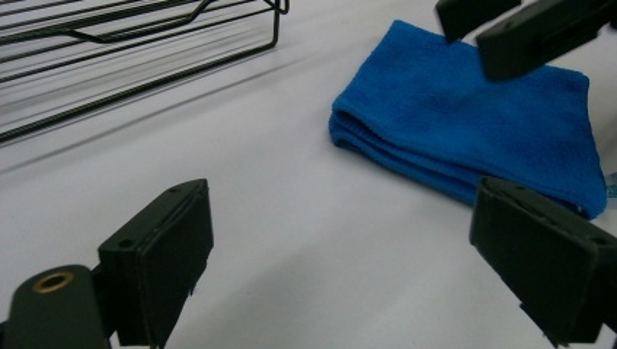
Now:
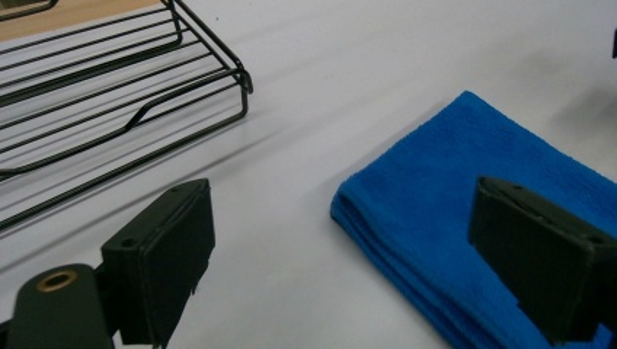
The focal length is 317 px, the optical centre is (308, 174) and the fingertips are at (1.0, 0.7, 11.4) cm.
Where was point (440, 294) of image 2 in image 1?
[451, 164]
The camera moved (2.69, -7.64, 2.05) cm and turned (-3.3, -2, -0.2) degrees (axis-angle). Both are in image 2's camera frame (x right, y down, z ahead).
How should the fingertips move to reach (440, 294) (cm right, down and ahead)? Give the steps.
Same point in image 1: (451, 164)
Lens distortion: small
Corrected for the turn = (451, 164) rotated by (3.3, 2, 0.2) degrees = (465, 146)
Shift in y = 146 - 294 = -148 px
Pixels from centre = 146 - 174 = -28 px
Depth = (focal length · move down - pixels from centre · move ahead) / shift = (317 · (-7.64) - (-28) · 2.05) / (-148) = (-2421.88 - (-57.4)) / (-148) = -2364.48 / (-148) = 16.0 cm
Right of the camera = (x - centre x) · depth / focal length = (440 - 308) · 16.0 / 317 = 6.7 cm
Down from the camera = (y - centre y) · depth / focal length = (294 - 174) · 16.0 / 317 = 6.1 cm
Offset = (right, down, depth) - fingertips = (6.7, 6.1, 16.0) - (1.0, 0.7, 11.4) = (5.7, 5.4, 4.6) cm
Between the fingers? no
